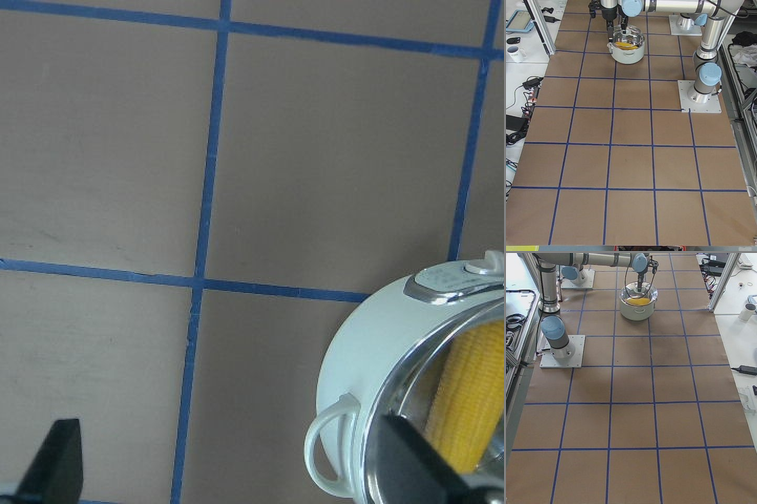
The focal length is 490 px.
The distance from the gripper fingertips to the pot seen at column 374, row 348 is what? Answer: 257 mm
